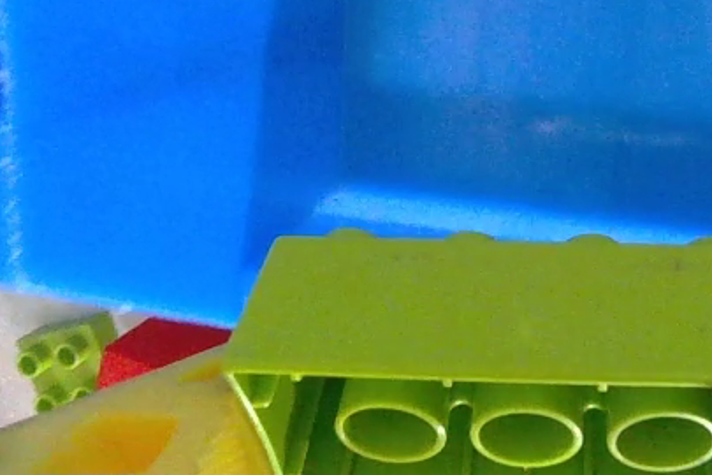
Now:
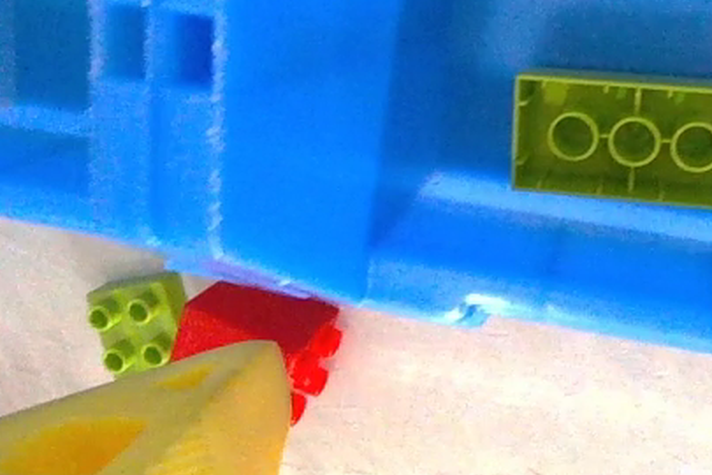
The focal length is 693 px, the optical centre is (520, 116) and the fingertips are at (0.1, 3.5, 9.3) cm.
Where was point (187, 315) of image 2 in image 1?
[106, 356]
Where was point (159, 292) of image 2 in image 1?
[88, 335]
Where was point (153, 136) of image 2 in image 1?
out of view
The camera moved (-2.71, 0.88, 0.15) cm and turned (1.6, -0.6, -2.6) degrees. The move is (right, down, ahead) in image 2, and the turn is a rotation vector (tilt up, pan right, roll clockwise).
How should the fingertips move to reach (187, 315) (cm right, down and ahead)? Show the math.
In image 1: (106, 356)
Lens distortion: small
Without the rotation = (106, 356) rotated by (-1.6, 0.6, 2.6) degrees = (101, 357)
Disparity in x = 101 - 187 = -86 px
Pixels from centre = 101 - 520 = -419 px
Depth = (focal length * move right - pixels from centre * move ahead) / disparity = (693 * (-2.71) - (-419) * 0.15) / (-86) = (-1878.03 - (-62.85)) / (-86) = -1815.18 / (-86) = 21.1 cm
Right of the camera = (x - centre x) * depth / focal length = (187 - 520) * 21.1 / 693 = -10.1 cm
Down from the camera = (y - centre y) * depth / focal length = (315 - 116) * 21.1 / 693 = 6.1 cm
From the fingertips = (right, down, depth) - fingertips = (-10.1, 6.1, 21.1) - (0.1, 3.5, 9.3) = (-10.2, 2.6, 11.8) cm
Between the fingers? no
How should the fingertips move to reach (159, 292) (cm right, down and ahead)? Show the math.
In image 1: (88, 335)
Lens distortion: small
Without the rotation = (88, 335) rotated by (-1.6, 0.6, 2.6) degrees = (84, 335)
Disparity in x = 84 - 159 = -75 px
Pixels from centre = 84 - 520 = -436 px
Depth = (focal length * move right - pixels from centre * move ahead) / disparity = (693 * (-2.71) - (-436) * 0.15) / (-75) = (-1878.03 - (-65.4)) / (-75) = -1812.63 / (-75) = 24.2 cm
Right of the camera ≈ -12.8 cm
Down from the camera ≈ 6.2 cm
From the fingertips = (right, down, depth) - fingertips = (-12.8, 6.2, 24.2) - (0.1, 3.5, 9.3) = (-12.9, 2.7, 14.9) cm
Between the fingers? no
